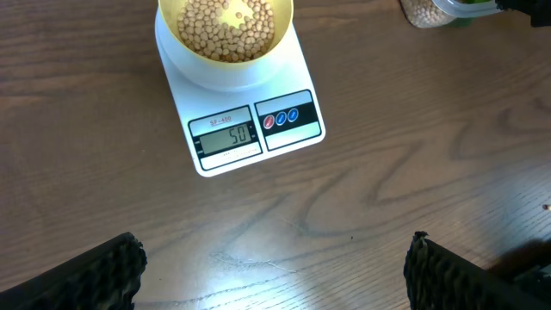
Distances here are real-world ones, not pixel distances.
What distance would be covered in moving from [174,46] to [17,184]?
0.209 meters

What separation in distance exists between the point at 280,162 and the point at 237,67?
125 millimetres

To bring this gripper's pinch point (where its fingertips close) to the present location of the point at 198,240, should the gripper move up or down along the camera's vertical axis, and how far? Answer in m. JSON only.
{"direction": "down", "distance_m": 0.059}

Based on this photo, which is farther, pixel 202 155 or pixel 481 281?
pixel 202 155

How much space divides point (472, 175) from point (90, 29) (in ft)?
1.658

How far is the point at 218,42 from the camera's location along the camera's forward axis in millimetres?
273

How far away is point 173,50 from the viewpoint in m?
0.254

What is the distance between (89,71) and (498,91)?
21.05 inches

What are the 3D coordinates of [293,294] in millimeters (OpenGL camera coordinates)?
(18, -158, -317)

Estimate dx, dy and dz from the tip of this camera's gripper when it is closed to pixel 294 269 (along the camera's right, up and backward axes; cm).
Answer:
(2.1, -9.8, -22.5)

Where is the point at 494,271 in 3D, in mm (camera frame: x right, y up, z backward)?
(293, -157, -374)

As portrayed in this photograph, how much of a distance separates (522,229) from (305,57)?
0.386 m

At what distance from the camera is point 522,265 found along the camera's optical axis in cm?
38.3

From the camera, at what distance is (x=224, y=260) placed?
306 mm

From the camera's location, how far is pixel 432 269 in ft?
0.274

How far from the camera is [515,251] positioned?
0.383m

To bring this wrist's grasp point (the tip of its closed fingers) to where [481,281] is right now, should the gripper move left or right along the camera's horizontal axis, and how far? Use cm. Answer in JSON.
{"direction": "right", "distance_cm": 4.9}

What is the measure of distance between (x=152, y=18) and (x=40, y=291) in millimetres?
329

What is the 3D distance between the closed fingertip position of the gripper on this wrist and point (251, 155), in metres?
0.217

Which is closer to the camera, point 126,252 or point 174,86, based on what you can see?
point 126,252

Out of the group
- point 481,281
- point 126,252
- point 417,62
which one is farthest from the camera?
point 417,62

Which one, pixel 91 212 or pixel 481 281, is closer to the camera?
pixel 481 281

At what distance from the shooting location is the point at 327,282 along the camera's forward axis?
32.7 cm

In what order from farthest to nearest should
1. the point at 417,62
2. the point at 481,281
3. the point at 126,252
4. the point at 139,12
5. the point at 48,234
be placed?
the point at 417,62
the point at 139,12
the point at 48,234
the point at 126,252
the point at 481,281

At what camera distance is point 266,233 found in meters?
0.318

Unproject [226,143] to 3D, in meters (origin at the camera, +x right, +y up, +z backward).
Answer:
(-0.055, 0.013, -0.301)

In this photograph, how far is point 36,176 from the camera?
0.908 feet
